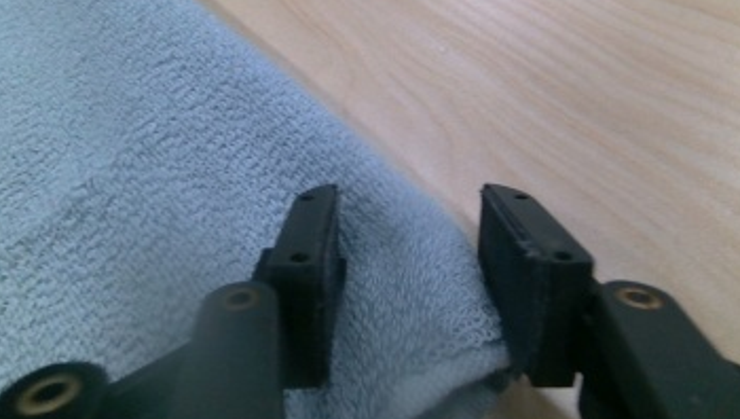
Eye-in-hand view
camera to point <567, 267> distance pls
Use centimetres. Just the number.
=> 7.0
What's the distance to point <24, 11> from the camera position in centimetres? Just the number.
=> 16.9
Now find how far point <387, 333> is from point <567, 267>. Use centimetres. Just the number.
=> 3.7
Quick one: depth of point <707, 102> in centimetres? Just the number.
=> 12.9
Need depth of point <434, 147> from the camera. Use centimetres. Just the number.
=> 13.5
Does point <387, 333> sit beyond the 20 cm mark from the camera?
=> No
